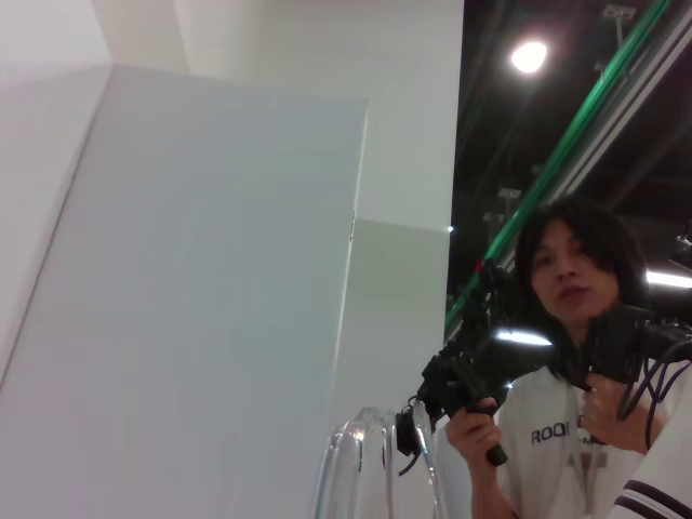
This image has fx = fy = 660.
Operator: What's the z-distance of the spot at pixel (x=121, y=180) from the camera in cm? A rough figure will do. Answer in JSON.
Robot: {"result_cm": 89}
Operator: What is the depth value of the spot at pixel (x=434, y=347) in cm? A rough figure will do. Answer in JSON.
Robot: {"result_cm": 194}
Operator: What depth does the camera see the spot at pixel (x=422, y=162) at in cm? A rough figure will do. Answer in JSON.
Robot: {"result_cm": 218}
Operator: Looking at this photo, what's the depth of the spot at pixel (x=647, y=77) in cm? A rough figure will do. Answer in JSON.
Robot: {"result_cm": 301}
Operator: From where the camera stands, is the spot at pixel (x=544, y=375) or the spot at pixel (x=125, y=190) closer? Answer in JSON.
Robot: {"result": "spot at pixel (x=125, y=190)"}
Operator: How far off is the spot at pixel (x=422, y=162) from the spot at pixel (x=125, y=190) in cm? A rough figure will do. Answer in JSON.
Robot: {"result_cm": 142}
